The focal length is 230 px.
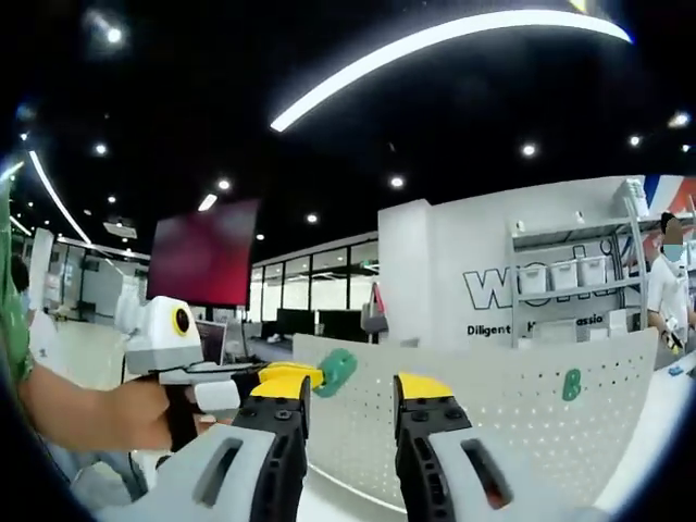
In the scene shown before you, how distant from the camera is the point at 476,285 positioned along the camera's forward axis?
2.369 metres

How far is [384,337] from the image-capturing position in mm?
2742

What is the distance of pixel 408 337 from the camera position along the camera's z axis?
100.01 inches

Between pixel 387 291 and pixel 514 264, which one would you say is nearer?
pixel 514 264

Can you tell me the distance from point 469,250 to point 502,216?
1.983ft

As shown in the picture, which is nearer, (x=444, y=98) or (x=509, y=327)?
(x=444, y=98)

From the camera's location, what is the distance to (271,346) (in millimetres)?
2444

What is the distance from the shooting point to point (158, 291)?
68.9 centimetres

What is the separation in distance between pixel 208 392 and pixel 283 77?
228.9 centimetres

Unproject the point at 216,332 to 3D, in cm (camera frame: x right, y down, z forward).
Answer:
(-48.7, 22.8, 71.1)

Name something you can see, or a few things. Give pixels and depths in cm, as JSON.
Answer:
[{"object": "white perforated mounting plate", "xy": [512, 419], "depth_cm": 20.4}, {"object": "wall", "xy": [495, 330], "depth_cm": 214.6}]

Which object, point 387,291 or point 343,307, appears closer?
point 387,291

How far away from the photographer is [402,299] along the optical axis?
2678 mm

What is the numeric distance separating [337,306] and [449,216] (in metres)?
2.618

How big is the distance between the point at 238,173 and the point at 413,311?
3021mm

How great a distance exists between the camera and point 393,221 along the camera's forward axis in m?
2.944

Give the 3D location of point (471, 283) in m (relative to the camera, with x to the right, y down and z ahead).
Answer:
(1.393, 0.162, 2.417)

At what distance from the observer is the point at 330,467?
38.9cm
